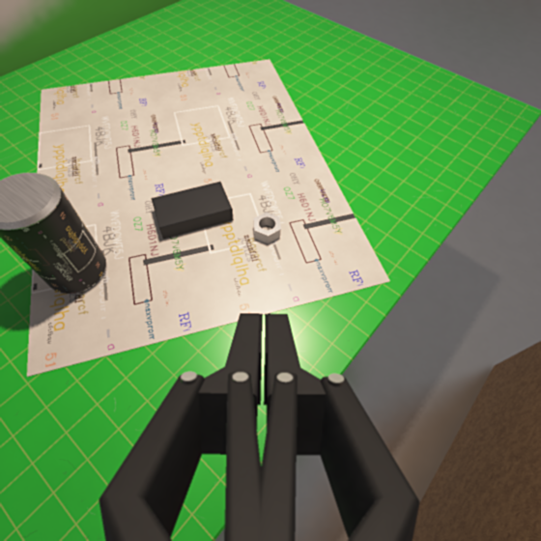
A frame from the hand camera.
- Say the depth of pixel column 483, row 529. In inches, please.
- About 24.4 in.
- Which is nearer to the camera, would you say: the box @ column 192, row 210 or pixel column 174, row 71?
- The box @ column 192, row 210.
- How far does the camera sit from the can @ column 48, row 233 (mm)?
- About 317 mm.
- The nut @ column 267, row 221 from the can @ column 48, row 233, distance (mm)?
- About 235 mm.
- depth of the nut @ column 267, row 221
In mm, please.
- About 450 mm.
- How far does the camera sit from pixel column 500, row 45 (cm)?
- About 216.8 cm.
